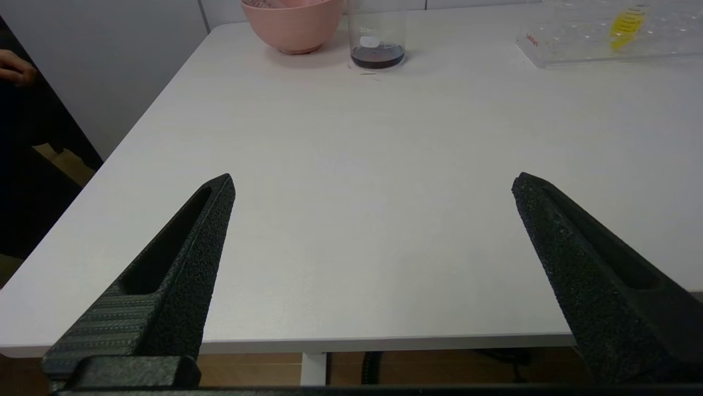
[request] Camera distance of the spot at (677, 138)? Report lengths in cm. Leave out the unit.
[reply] 32
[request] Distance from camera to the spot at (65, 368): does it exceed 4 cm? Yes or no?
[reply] yes
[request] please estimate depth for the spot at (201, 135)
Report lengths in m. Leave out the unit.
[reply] 0.39
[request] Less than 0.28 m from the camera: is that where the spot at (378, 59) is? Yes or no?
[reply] no
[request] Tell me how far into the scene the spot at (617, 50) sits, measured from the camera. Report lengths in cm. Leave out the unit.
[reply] 43
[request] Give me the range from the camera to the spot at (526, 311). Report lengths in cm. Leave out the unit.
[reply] 22
